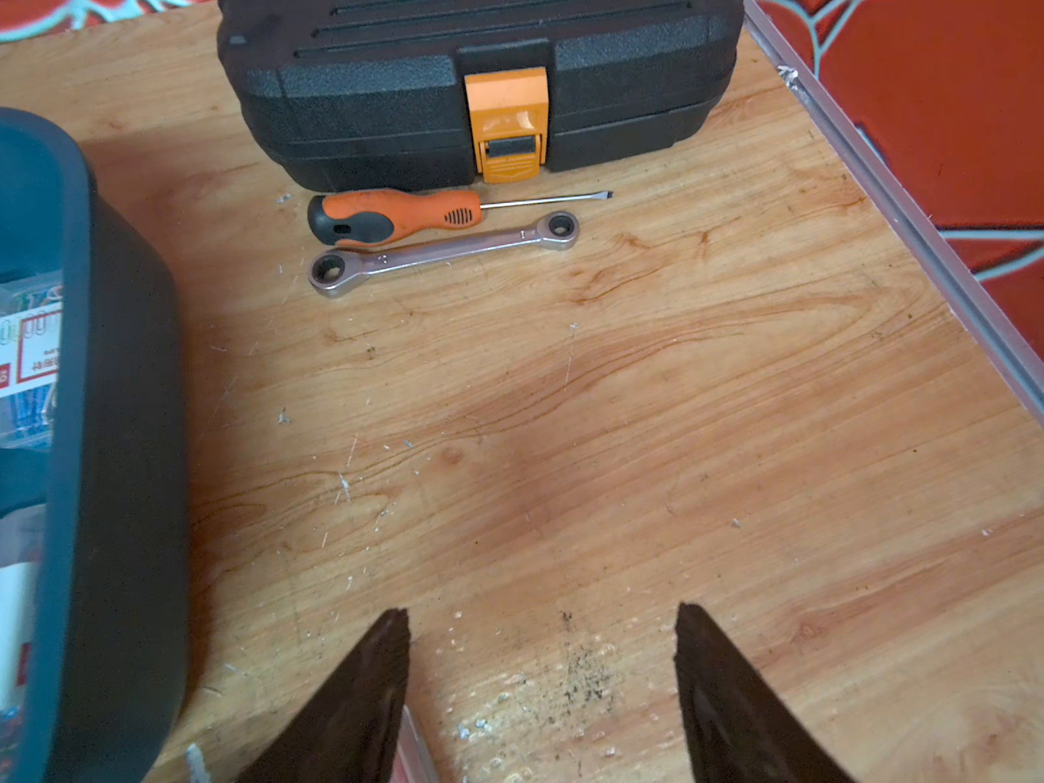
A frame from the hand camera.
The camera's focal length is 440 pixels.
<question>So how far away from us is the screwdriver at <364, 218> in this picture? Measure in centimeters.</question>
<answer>Around 21.4 cm.</answer>
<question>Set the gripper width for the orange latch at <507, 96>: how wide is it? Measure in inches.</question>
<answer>Around 1.4 in.</answer>
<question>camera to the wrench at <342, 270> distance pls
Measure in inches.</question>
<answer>Around 8.7 in.</answer>
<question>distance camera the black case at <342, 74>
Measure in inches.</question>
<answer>Around 7.3 in.</answer>
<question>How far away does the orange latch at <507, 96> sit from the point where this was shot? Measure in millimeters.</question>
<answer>Around 197 mm.</answer>
